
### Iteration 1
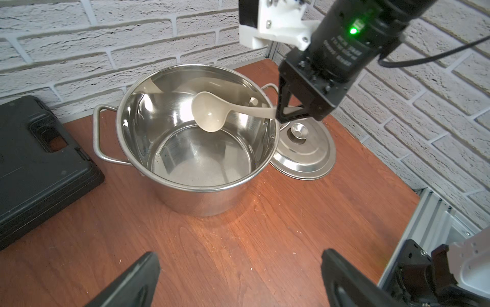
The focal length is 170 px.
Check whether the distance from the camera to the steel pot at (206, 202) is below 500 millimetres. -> yep
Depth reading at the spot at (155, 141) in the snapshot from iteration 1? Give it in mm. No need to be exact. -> 391
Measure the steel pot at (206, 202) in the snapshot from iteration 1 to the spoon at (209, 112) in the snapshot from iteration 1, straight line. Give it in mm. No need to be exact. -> 164

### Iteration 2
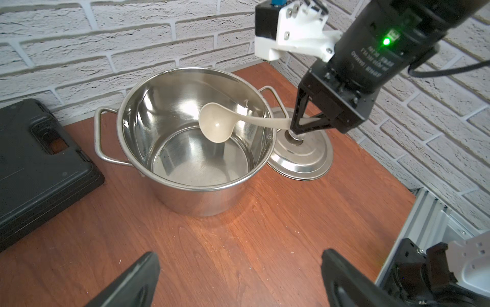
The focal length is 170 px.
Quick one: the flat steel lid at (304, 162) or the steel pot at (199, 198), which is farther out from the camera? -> flat steel lid
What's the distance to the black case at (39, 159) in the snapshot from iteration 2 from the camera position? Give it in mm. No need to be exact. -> 309
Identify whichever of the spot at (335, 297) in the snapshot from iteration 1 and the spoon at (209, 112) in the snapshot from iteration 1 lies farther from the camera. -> spoon at (209, 112) in the snapshot from iteration 1
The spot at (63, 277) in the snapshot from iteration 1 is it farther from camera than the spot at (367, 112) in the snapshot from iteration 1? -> nope
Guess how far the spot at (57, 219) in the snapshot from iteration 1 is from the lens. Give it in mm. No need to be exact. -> 319
